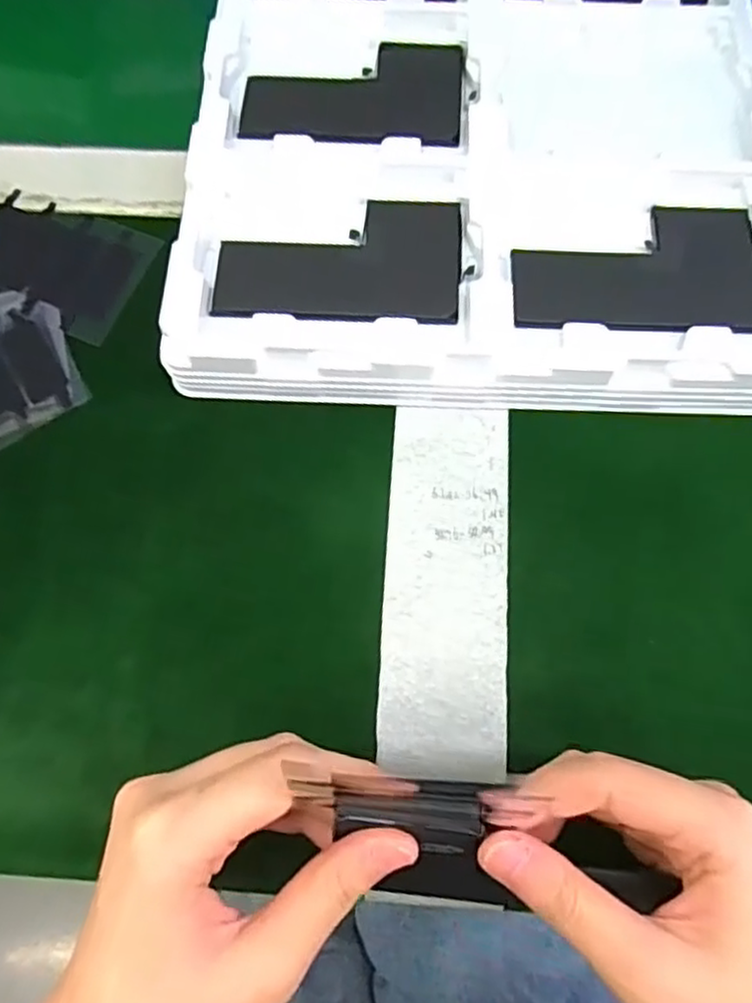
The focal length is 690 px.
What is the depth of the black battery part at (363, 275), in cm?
30.8
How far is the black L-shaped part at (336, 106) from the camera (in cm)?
34.2
